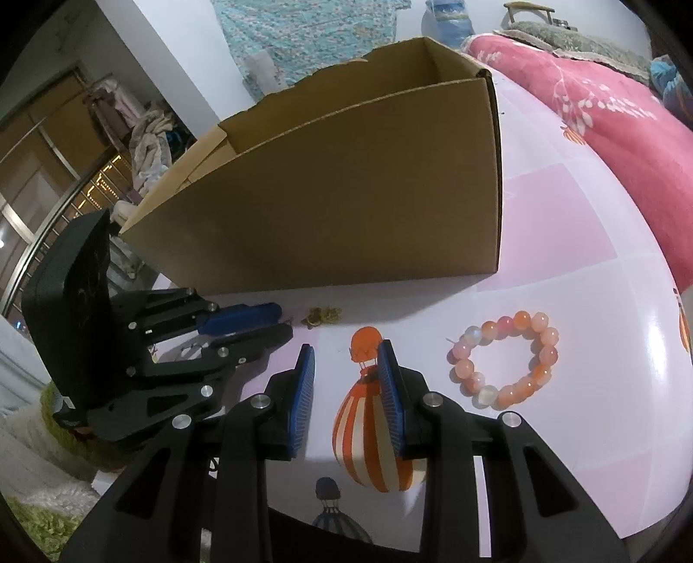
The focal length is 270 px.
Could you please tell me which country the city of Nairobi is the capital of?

Nairobi is the capital of Kenya.

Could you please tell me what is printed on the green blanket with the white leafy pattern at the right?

The blanket is actually pinkish red, with white leafy sprigs.

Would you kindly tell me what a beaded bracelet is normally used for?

It is normally worn around the wrist as jewellery.

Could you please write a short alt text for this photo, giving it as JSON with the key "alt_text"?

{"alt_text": "Gripper jaws over a patterned tabletop holding an open box and a ring of beads"}

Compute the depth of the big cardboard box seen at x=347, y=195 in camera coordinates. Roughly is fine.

0.11m, roughly.

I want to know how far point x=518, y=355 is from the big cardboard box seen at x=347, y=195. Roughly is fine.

It's about 0.11m.

